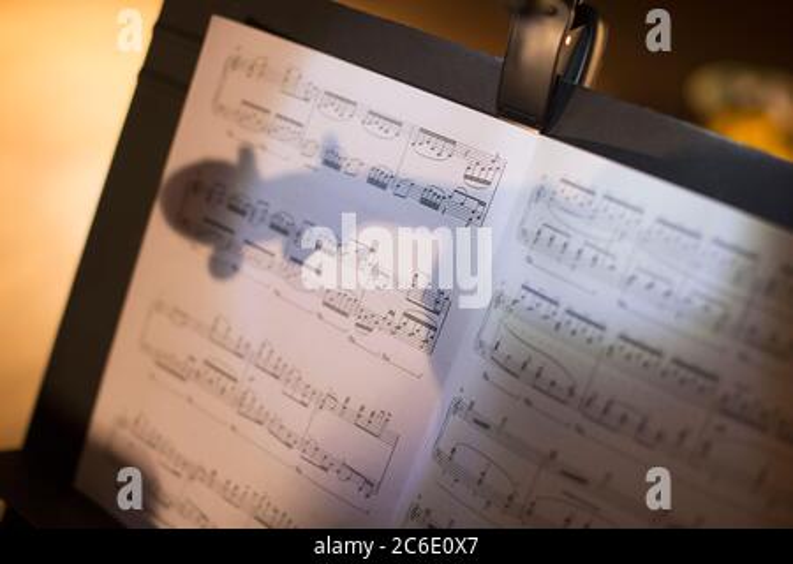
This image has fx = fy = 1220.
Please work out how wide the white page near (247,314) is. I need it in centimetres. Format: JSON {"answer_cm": 18.5}
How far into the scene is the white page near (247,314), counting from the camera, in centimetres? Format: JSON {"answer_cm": 69.9}
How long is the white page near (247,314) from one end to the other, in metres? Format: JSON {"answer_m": 0.270}
